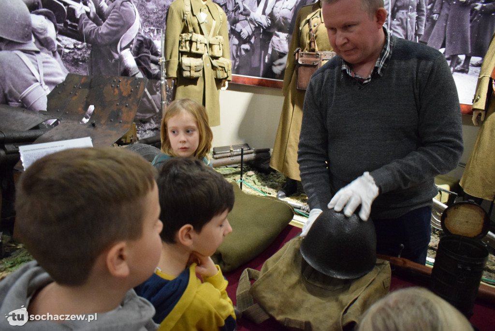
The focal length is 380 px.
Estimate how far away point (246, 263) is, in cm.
160.3
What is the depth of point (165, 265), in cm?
97.2
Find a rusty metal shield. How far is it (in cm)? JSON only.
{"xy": [100, 105], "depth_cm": 230.0}
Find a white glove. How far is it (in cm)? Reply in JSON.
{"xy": [356, 197], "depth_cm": 114.6}
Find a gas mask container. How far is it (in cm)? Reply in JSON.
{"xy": [460, 255], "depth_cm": 107.7}
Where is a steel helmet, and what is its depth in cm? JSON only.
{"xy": [340, 245], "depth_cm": 108.5}
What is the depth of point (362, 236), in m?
1.099
